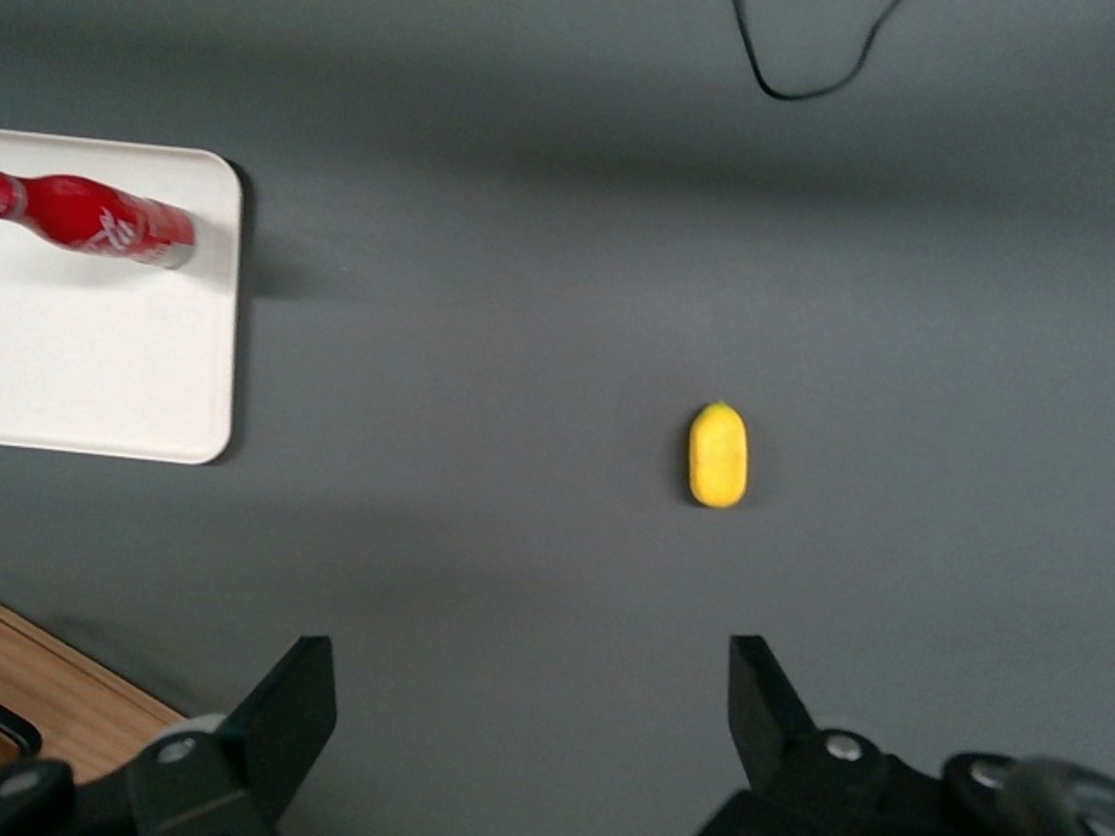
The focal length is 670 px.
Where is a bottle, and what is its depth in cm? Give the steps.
Position in the image: (82, 216)
Edges: (89, 251), (102, 185)
Apparent size = sqrt((102 - 89)^2 + (251 - 185)^2) = 67 px
Actual size ≈ 4.8 cm
Distance from the camera = focal length * actual size / apparent size = 670 * 4.8 / 67 = 48.0 cm
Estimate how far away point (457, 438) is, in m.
0.592
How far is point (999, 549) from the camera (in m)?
0.603
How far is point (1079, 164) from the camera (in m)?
0.568
